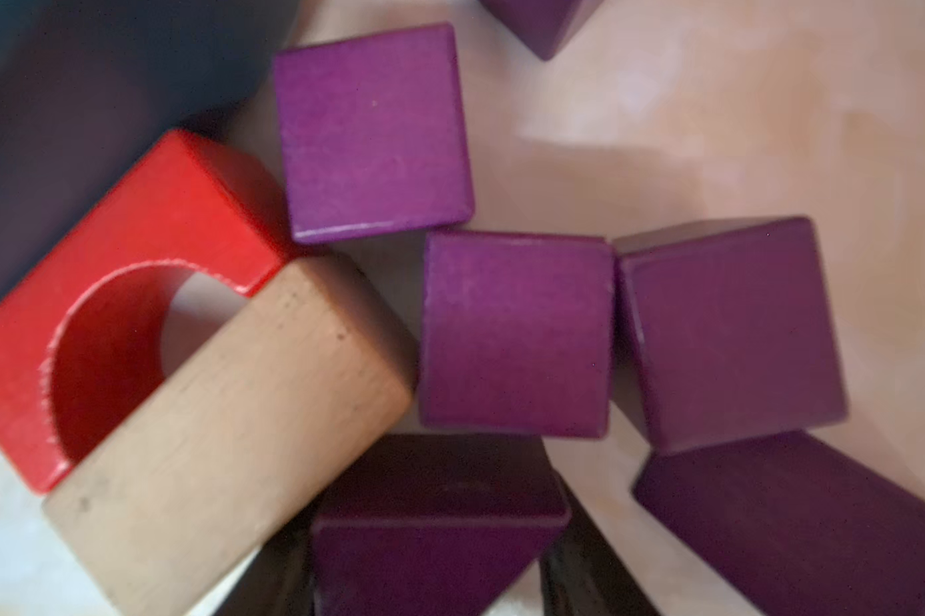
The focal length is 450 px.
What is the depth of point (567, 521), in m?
0.074
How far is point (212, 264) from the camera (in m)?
0.073
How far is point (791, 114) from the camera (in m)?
0.094
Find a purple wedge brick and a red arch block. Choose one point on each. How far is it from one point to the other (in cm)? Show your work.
Purple wedge brick: pixel (435, 489), depth ≈ 8.0 cm
Red arch block: pixel (117, 300), depth ≈ 8.2 cm
Offset in the image plane ≈ 6.6 cm
Depth offset = 8.2 - 8.0 = 0.2 cm
Straight-line distance = √(offset in the image plane² + depth offset²) = √(6.6² + 0.2²) = 6.6 cm
